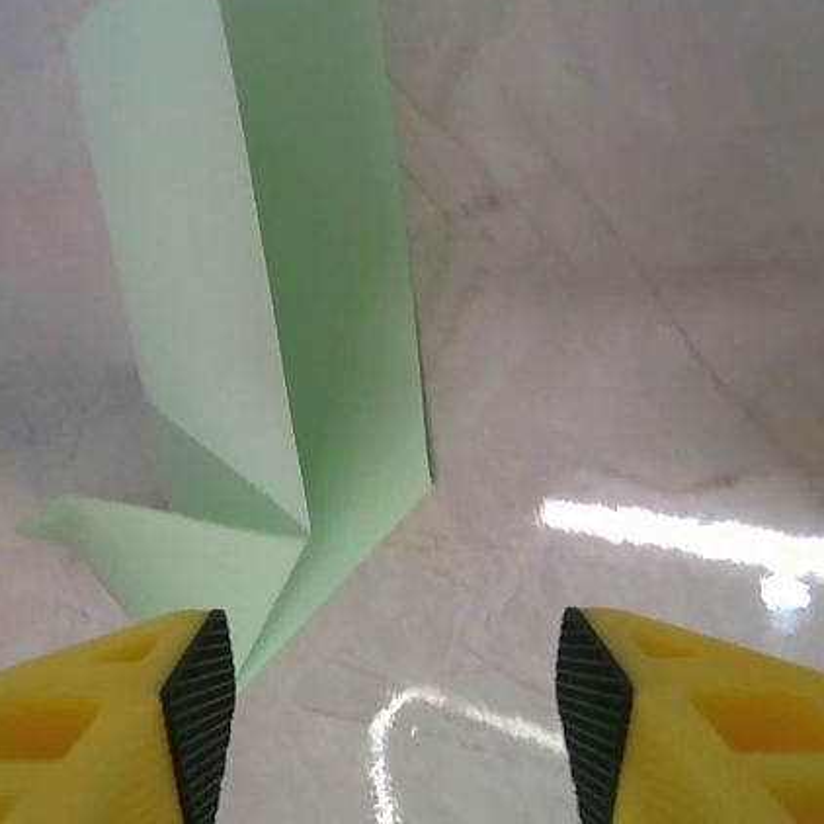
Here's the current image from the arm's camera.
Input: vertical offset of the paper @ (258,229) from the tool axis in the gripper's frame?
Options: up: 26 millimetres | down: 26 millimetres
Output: up: 26 millimetres
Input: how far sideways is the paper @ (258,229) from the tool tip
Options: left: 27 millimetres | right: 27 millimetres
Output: left: 27 millimetres
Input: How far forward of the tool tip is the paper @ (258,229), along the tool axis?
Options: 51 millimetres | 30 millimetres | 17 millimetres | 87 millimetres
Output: 87 millimetres
